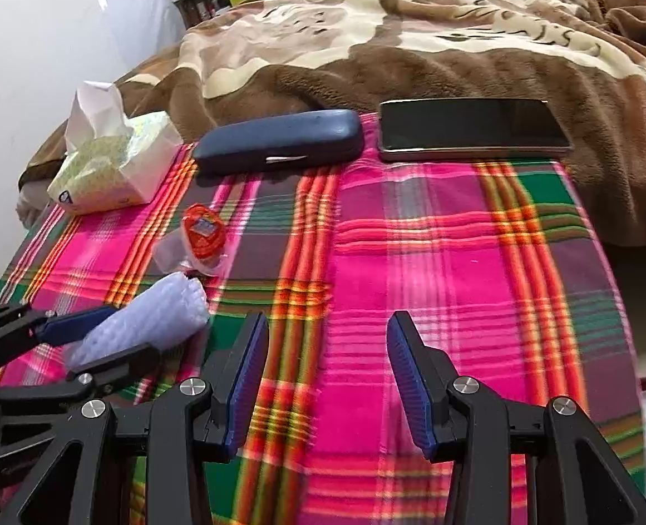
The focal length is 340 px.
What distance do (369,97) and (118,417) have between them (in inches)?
16.00

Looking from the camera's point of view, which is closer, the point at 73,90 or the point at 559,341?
the point at 559,341

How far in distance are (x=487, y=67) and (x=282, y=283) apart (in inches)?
16.09

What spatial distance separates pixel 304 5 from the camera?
937mm

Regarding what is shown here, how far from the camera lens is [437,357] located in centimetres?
9.1

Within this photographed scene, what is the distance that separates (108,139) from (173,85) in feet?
0.963

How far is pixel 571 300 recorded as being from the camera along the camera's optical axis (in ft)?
0.470

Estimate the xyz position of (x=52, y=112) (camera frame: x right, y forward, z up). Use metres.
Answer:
(-1.165, 1.015, 0.612)

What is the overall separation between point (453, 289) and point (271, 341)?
3.81 inches

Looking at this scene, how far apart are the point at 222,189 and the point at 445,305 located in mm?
193

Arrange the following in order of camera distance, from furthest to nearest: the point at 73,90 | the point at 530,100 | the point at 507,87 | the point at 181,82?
the point at 73,90 → the point at 181,82 → the point at 507,87 → the point at 530,100

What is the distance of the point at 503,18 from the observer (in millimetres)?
517

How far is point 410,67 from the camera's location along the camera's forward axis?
0.384 meters

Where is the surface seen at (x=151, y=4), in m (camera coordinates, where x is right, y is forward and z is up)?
(-1.053, 1.436, 1.533)

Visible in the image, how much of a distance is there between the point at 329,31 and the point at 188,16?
1.853 metres

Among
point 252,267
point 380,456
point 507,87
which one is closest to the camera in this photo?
point 380,456

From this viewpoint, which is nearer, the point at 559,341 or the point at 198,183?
the point at 559,341

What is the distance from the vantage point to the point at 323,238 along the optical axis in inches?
8.16

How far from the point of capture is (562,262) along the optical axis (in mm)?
157

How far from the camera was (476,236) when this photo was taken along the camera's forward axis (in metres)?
0.182

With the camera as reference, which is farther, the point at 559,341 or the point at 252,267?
the point at 252,267

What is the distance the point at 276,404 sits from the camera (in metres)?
0.151

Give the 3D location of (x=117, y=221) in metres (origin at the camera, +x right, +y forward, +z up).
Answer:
(-0.193, 0.280, 0.035)
